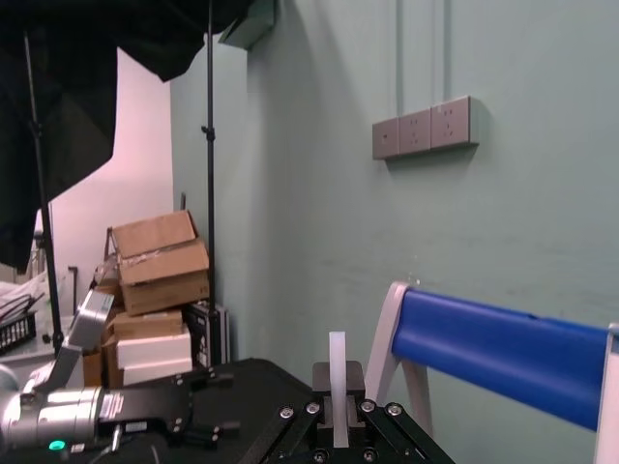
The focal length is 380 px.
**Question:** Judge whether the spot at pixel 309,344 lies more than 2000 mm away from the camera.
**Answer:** no

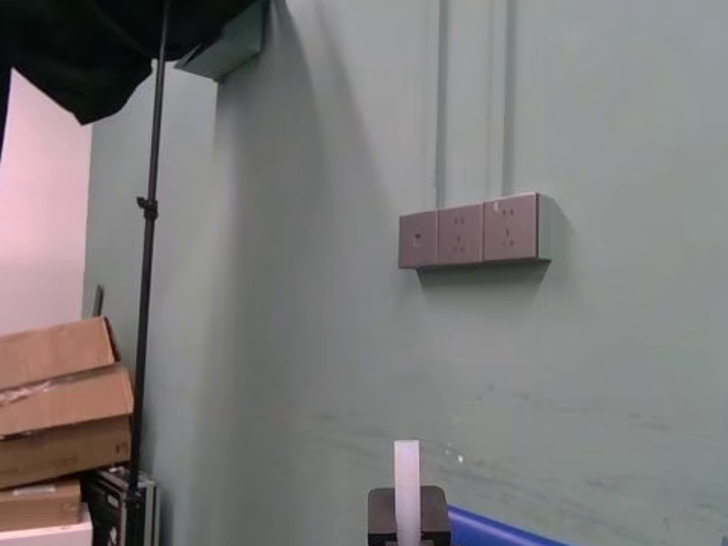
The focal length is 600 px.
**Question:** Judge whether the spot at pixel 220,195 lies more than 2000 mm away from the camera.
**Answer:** no

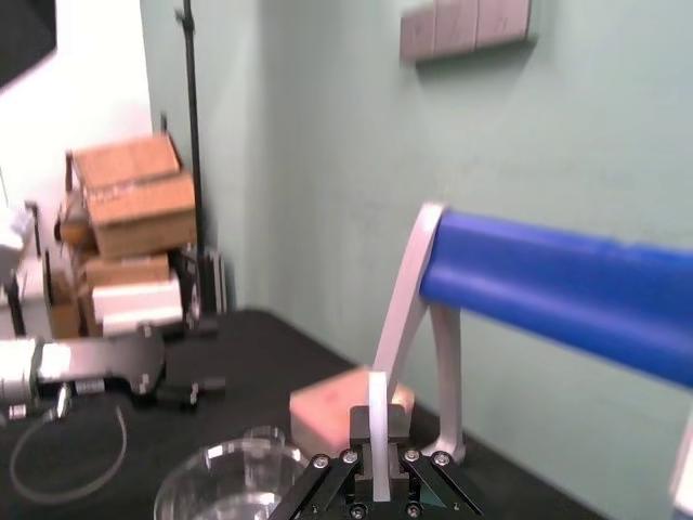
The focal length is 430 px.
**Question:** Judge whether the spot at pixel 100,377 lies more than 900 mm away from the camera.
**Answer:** no

